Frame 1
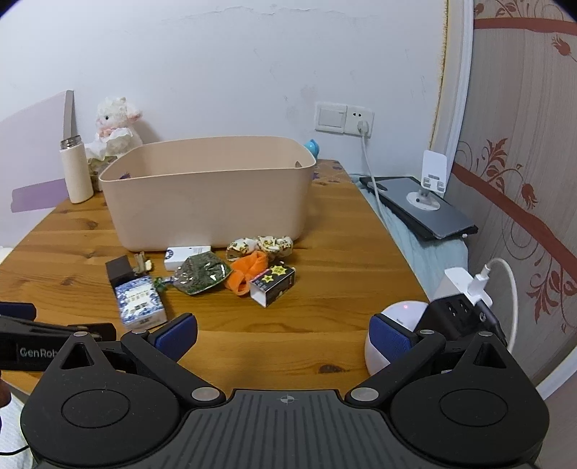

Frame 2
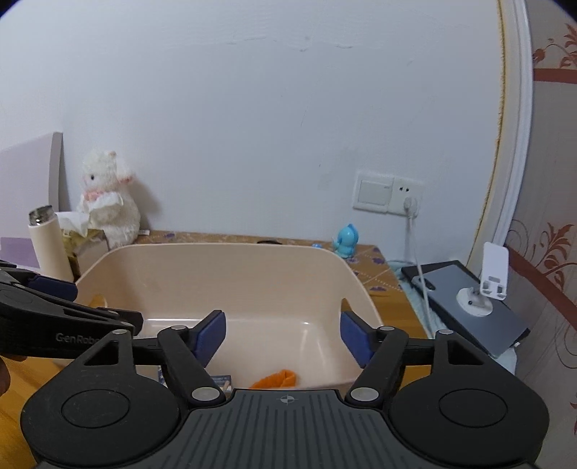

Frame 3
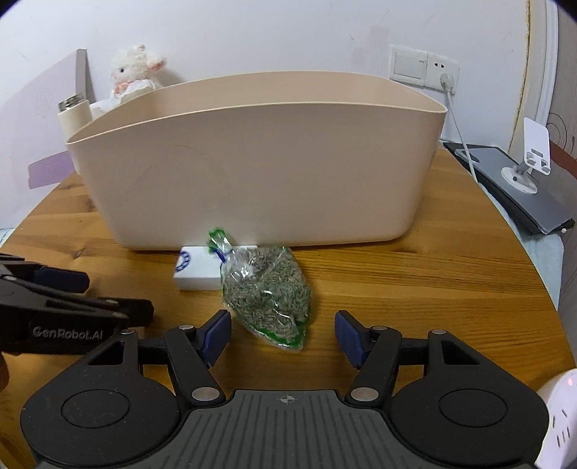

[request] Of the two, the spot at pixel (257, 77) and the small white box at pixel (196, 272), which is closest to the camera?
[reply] small white box at pixel (196, 272)
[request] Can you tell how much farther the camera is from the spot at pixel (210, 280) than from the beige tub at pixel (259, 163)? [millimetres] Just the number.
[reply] 31
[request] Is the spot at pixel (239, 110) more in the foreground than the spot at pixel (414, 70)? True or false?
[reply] true
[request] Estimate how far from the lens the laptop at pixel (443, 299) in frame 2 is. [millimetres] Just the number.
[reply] 506
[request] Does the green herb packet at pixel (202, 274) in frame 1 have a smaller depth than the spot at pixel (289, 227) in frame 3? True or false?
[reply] false
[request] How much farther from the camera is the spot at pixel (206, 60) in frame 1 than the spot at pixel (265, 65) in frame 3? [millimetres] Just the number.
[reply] 78
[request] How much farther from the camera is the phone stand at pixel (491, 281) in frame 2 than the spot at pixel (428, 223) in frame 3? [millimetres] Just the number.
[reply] 180
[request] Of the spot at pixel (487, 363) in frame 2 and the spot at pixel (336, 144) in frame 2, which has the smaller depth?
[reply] spot at pixel (487, 363) in frame 2
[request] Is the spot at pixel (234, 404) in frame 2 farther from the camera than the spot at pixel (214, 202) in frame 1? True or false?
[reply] false
